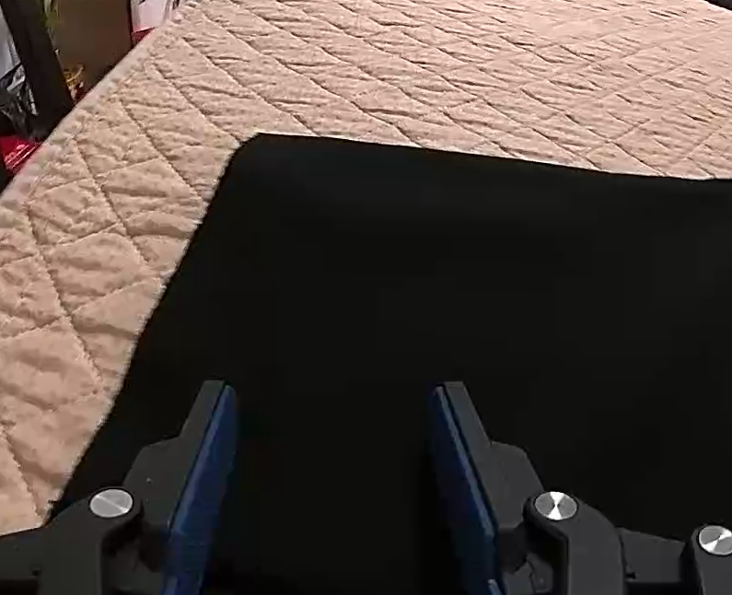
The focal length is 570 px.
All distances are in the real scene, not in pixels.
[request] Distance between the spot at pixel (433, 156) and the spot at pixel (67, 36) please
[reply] ~1.797 m.
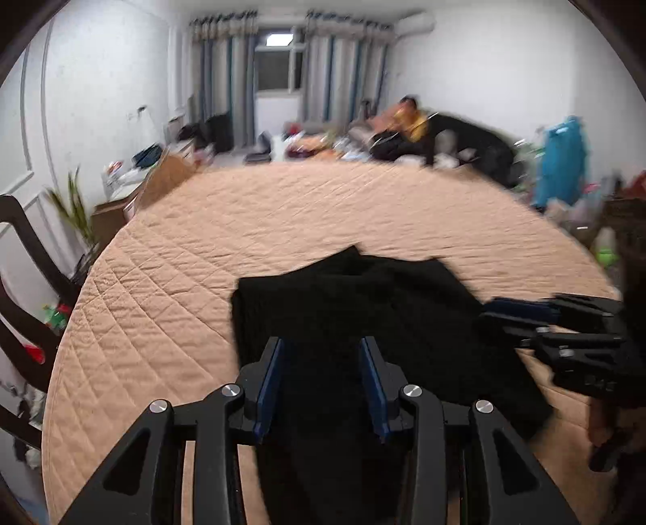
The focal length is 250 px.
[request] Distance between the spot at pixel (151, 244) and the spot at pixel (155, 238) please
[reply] ~0.015 m.
